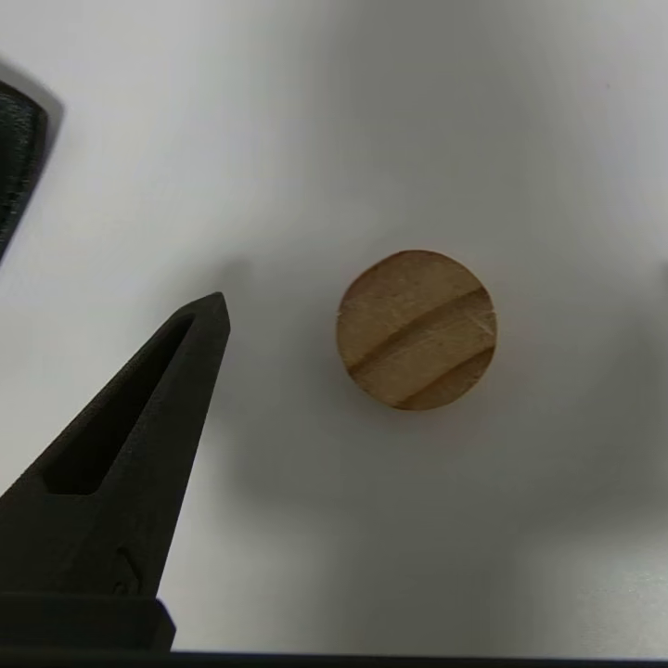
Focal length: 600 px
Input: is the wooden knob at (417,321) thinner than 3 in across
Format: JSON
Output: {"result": true}
